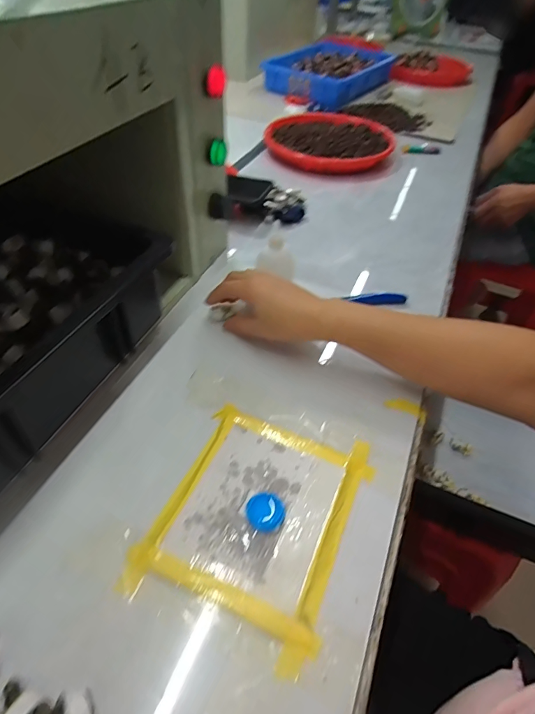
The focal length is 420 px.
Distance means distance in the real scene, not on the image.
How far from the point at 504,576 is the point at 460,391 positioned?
0.37m

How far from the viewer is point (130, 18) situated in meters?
0.30

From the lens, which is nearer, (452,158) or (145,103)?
(145,103)

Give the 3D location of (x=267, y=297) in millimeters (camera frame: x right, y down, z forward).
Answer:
(0, -58, 410)

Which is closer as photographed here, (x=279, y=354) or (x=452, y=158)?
(x=279, y=354)

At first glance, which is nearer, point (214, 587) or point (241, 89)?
point (214, 587)

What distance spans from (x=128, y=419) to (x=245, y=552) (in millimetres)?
148

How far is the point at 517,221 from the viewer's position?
100.3 cm

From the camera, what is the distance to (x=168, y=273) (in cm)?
52.0

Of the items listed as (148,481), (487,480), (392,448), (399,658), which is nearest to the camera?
(148,481)

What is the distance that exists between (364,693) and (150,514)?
186 mm

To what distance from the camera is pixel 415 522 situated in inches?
22.83

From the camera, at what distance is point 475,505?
0.50 metres

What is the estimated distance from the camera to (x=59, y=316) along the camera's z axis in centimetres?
36.8

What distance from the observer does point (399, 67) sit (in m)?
1.29

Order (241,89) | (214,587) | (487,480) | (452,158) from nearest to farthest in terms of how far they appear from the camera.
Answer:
(214,587) → (487,480) → (452,158) → (241,89)

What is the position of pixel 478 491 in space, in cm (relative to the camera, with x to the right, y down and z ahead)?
(30.1, 19.2, 59.5)

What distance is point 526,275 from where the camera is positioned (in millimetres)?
1133

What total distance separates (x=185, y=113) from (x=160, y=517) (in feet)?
1.21

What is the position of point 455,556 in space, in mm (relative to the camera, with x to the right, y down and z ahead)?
(265, 282, 588)

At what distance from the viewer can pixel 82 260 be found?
428 mm

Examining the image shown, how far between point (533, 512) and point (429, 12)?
1968 mm

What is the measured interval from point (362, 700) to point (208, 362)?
298 millimetres
